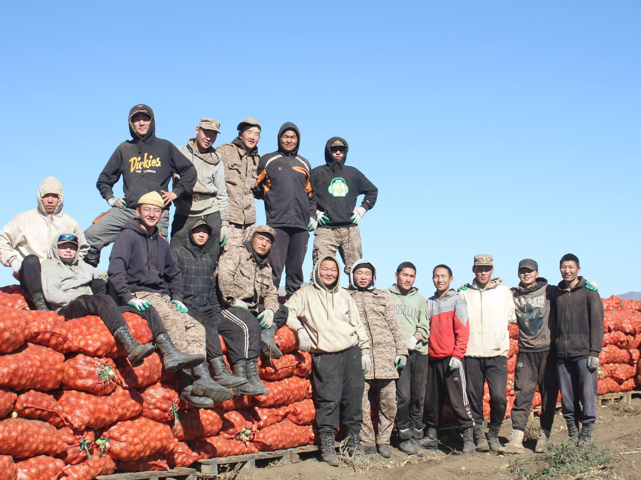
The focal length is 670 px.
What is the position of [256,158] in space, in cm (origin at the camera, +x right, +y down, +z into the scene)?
(-86, -109, 892)

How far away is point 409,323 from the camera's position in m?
8.30

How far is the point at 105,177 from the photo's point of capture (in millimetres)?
7643

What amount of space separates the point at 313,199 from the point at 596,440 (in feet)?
16.2

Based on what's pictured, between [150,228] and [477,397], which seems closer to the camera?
[150,228]

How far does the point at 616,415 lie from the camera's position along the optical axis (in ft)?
36.7

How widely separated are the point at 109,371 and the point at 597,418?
829cm

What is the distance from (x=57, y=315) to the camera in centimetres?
563

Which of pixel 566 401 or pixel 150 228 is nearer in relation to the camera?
pixel 150 228

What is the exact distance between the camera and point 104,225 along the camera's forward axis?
24.5 feet

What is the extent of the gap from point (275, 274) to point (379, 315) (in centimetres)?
140

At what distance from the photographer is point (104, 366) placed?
5.62 meters

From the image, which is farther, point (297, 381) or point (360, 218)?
point (360, 218)

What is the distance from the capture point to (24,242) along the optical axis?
6.71 meters

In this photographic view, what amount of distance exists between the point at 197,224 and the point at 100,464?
2.59 metres

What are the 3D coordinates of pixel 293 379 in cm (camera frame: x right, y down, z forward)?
(-30, 156, 750)

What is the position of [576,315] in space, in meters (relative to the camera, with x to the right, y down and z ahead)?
(3.25, 0.96, 8.56)

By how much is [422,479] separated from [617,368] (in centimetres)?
623

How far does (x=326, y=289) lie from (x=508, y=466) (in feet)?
9.50

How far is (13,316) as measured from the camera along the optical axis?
512 centimetres

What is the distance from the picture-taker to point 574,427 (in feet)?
28.0
